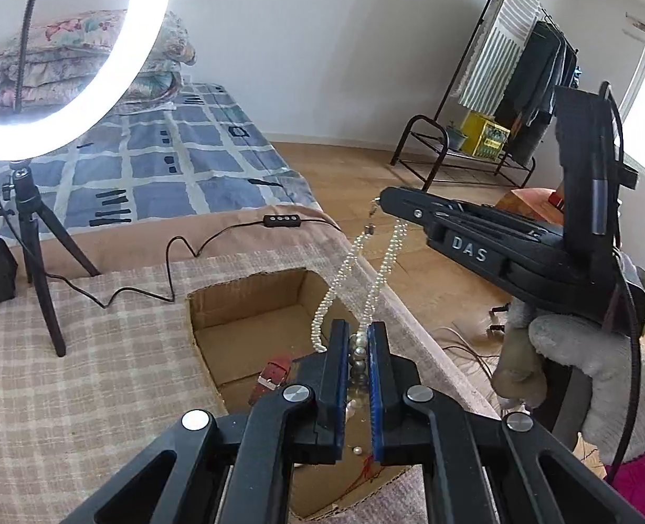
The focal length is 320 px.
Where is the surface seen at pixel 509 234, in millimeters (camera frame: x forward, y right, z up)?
(139, 91, 13)

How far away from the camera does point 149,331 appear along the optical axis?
33.9 centimetres

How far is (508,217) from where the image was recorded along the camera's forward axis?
0.182 meters

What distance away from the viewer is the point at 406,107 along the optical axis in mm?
1919

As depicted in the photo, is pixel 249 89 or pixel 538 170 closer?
pixel 249 89

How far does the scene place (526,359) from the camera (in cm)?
14.3

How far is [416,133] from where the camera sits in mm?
1798

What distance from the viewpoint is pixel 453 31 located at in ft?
5.218

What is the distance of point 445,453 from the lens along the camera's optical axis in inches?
2.04

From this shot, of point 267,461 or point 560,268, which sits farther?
point 560,268

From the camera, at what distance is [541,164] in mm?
2303

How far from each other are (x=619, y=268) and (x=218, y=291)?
0.354 m

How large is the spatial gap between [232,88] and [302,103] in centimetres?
40.4

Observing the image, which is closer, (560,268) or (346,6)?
(560,268)

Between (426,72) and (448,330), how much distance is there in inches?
66.41

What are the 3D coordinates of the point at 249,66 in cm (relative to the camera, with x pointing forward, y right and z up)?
(132.0, -37.4, 92.2)

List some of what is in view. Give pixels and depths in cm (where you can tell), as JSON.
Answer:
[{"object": "red watch strap", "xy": [271, 374], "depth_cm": 28.7}, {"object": "open cardboard box", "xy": [244, 295], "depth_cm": 37.9}, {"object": "black tripod", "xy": [35, 254]}, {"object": "white pearl necklace", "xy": [381, 276]}]

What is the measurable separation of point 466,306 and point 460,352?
0.236 m
